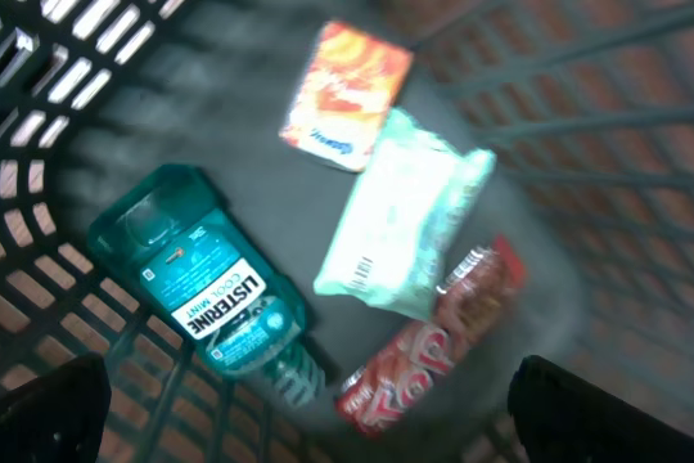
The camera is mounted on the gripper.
Q1. Horizontal and vertical move so the jaws point at the orange packet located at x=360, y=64?
(A) 1.3 inches left, 2.1 inches up
(B) 1.3 inches left, 2.1 inches down
(C) 1.3 inches right, 2.1 inches up
(D) 1.3 inches right, 2.1 inches down
A1. (C) 1.3 inches right, 2.1 inches up

Q2. What distance along the pointing axis separates the jaws from the teal mouthwash bottle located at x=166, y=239?
(A) 5.8 inches
(B) 12.0 inches
(C) 24.9 inches
(D) 51.9 inches
A2. (A) 5.8 inches

Q3. Relative to where the hand is now, is the teal mouthwash bottle left or right?
(A) right
(B) left
A3. (B) left

Q4. Please estimate how far the orange packet lies ahead of the gripper tips along its pointing axis.
(A) 1.8 inches
(B) 16.3 inches
(C) 3.7 inches
(D) 7.8 inches
A4. (D) 7.8 inches

